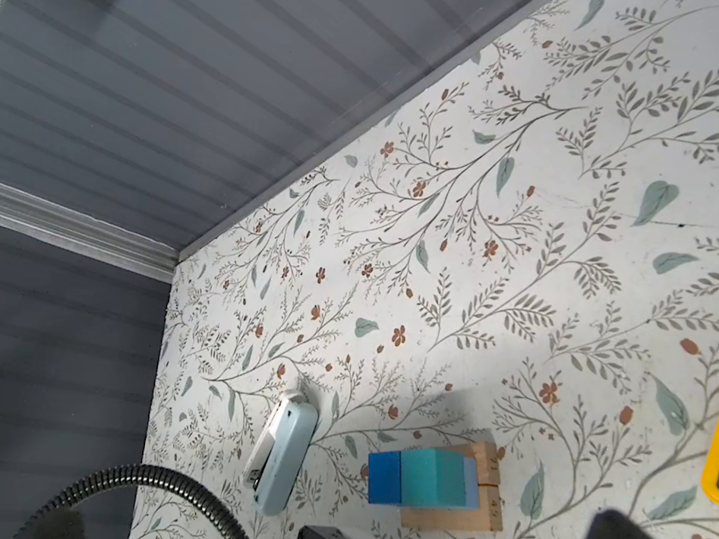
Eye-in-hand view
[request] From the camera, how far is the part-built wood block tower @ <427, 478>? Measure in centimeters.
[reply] About 32.1 cm.
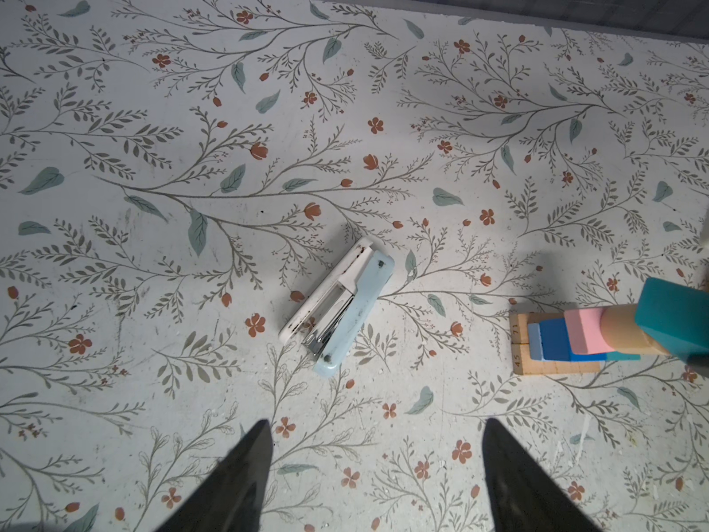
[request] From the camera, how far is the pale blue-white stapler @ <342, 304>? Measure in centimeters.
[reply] About 23.6 cm.
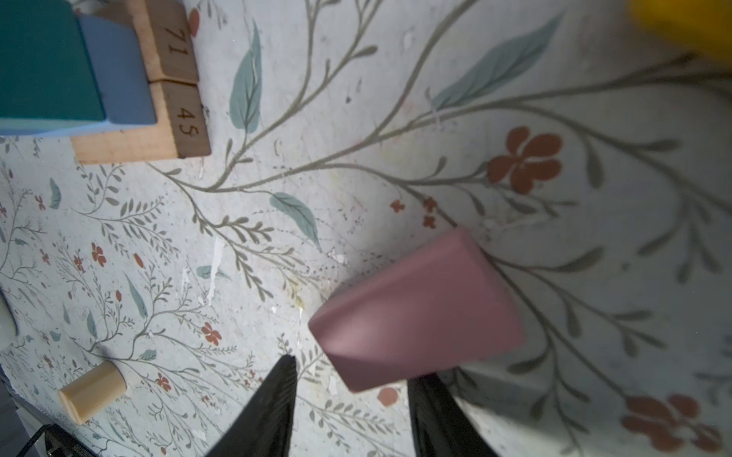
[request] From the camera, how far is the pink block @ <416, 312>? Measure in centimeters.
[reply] About 7.3 cm.
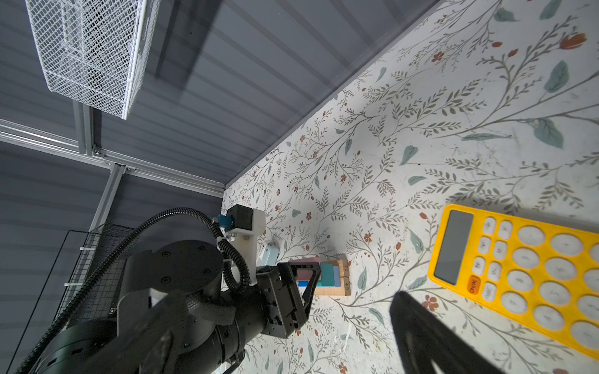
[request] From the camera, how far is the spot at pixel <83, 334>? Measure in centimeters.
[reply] About 17.1 cm.
